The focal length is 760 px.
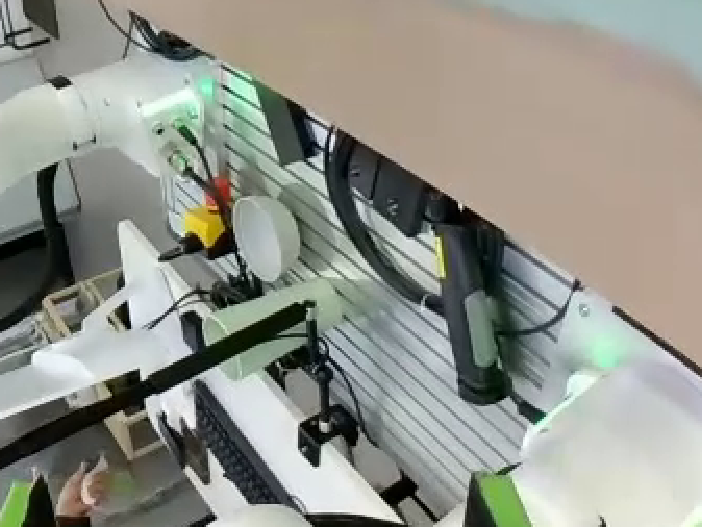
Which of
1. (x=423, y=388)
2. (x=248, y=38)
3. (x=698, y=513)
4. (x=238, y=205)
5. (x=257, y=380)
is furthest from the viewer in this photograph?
(x=257, y=380)

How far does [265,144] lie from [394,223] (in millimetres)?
258

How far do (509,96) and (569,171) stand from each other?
5.5cm

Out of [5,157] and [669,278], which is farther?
[5,157]

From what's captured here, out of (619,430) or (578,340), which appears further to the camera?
(578,340)

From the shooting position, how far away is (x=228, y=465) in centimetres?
127.9

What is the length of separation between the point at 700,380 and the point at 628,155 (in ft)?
0.802

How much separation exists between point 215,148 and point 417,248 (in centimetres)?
39.0

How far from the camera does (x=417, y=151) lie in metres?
0.496

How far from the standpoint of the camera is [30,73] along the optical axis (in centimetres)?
411.1

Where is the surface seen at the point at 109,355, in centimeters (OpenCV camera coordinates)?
(-36.2, 13.8, 109.1)

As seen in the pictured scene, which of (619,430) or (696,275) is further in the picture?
(619,430)

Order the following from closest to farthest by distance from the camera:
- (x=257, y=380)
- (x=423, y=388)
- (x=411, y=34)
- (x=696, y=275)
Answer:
1. (x=696, y=275)
2. (x=411, y=34)
3. (x=423, y=388)
4. (x=257, y=380)

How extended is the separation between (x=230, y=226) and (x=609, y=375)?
1.901 feet

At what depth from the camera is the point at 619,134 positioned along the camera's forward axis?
1.192 ft

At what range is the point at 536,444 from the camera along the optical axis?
0.539 metres

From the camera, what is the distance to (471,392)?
70.0 centimetres

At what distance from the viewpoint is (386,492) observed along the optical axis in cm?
98.5

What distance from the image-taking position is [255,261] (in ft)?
3.187

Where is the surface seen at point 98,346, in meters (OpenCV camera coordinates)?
(-0.390, 0.129, 1.125)

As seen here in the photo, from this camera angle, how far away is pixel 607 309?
587 millimetres

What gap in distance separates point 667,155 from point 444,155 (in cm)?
16.3

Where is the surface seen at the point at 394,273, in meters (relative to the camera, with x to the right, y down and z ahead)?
(0.048, 0.011, 0.814)
